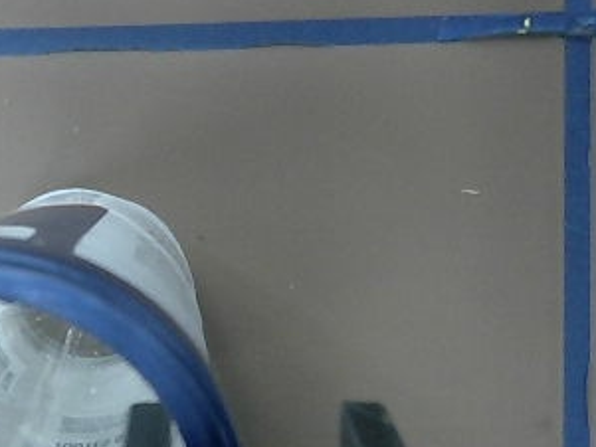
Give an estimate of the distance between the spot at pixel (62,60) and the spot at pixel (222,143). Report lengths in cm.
The 3D distance between the spot at pixel (62,60) and the spot at pixel (222,143) comes to 6.5 cm.
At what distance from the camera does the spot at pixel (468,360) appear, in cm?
The spot at pixel (468,360) appears at a camera distance of 34.7 cm.
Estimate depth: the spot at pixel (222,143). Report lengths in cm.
Looking through the camera, the spot at pixel (222,143) is about 33.6 cm away.
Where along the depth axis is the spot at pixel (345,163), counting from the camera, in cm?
The distance between the lens and the spot at pixel (345,163) is 34.1 cm.
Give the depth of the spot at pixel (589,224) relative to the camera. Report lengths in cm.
The spot at pixel (589,224) lies at roughly 35.1 cm from the camera.
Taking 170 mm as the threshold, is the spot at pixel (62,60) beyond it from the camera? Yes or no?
Yes.
